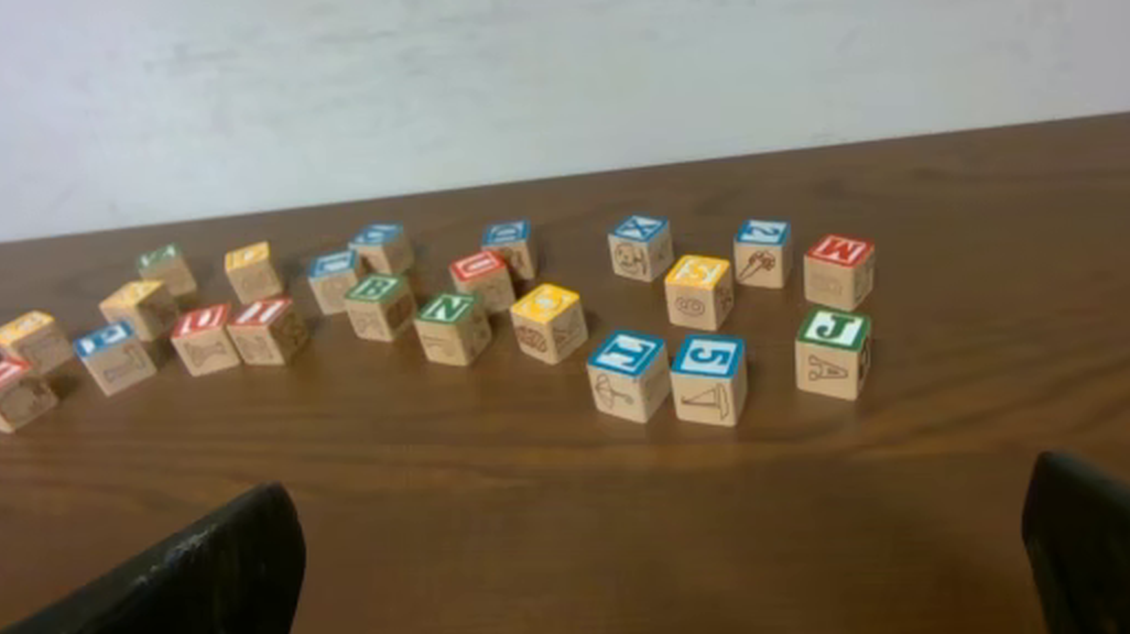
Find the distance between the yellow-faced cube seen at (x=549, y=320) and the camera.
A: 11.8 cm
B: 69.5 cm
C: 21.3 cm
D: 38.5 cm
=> D
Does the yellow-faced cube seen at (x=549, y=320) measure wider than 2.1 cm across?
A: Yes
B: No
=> A
